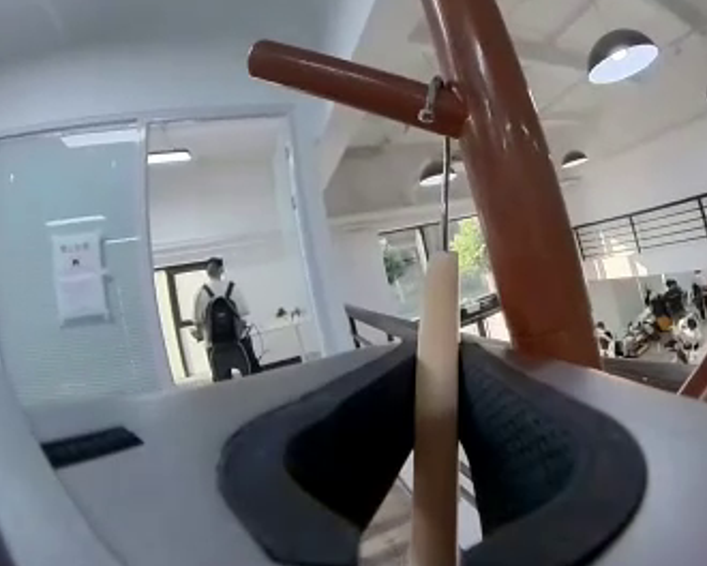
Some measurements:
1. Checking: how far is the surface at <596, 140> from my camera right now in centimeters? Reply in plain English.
The picture puts the surface at <596, 140> at a depth of 456 centimetres.
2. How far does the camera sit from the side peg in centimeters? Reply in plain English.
The distance from the camera to the side peg is 10 centimetres.
